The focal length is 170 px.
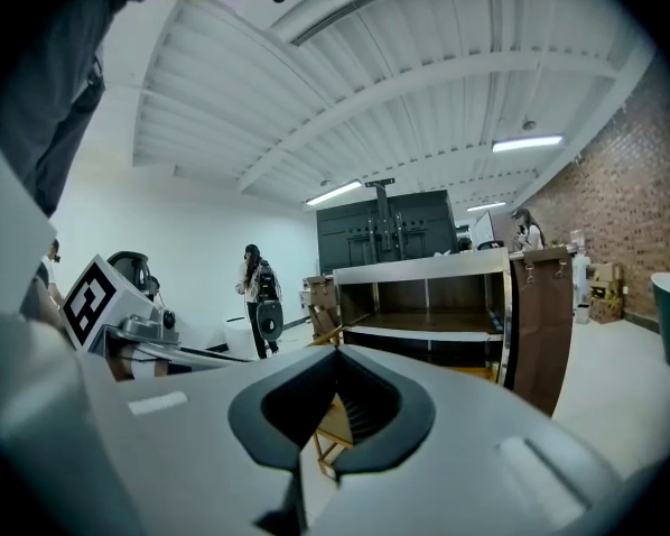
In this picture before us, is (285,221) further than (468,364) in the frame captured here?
Yes

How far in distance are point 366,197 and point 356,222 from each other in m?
2.927

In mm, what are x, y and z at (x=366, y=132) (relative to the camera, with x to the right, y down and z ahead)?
(449, -1896, 1968)

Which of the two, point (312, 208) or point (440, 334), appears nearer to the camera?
point (440, 334)

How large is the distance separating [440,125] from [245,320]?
415.2 centimetres

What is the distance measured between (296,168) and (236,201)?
3.989 ft

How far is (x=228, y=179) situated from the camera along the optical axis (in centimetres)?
253.4

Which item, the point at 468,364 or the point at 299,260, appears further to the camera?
the point at 299,260

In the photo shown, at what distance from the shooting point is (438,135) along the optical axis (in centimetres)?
193.9

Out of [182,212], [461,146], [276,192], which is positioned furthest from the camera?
[276,192]

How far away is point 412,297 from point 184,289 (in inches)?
107.19

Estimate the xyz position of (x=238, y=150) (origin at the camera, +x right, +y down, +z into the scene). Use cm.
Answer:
(-141.8, -169.0, 195.8)

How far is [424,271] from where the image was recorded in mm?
601

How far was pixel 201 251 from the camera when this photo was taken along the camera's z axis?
2.142 m

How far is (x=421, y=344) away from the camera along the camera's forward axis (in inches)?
39.32

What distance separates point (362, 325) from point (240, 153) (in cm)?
277.0

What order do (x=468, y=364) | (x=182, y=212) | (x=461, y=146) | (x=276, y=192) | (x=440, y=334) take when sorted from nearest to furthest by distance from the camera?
1. (x=440, y=334)
2. (x=468, y=364)
3. (x=182, y=212)
4. (x=461, y=146)
5. (x=276, y=192)

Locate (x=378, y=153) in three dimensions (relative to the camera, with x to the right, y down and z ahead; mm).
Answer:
(719, -1908, 2434)

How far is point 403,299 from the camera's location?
1080 mm

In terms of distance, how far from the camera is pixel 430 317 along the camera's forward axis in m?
0.830

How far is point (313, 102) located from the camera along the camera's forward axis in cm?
141.0

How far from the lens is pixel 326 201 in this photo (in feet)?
12.857

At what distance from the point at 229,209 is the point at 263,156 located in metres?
1.077
